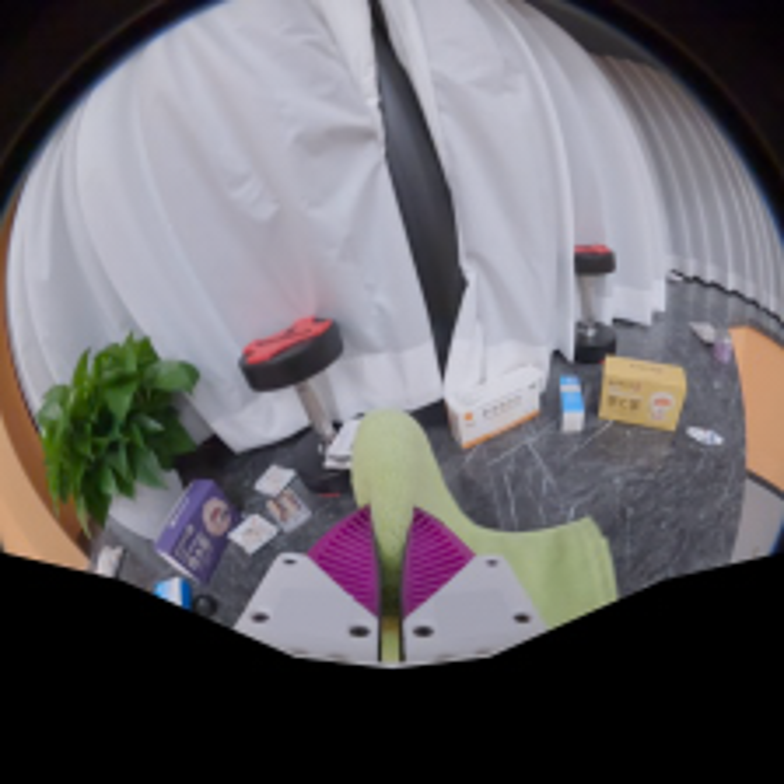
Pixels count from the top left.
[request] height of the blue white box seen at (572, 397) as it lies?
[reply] 42 mm
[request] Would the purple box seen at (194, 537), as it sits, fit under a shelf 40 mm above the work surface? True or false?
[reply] false
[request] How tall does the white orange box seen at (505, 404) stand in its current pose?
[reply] 76 mm
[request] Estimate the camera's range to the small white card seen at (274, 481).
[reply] 563 mm
